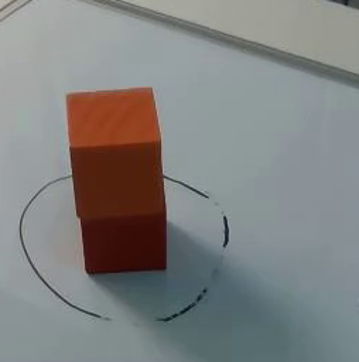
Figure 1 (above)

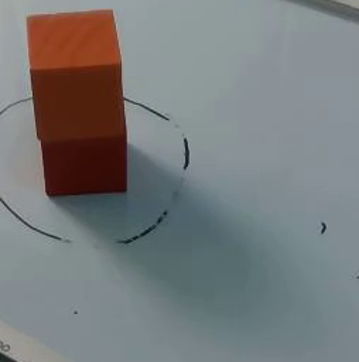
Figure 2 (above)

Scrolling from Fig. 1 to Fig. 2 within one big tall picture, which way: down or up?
Down
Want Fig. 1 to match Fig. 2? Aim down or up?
Down
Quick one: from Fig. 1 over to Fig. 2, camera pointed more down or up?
Down
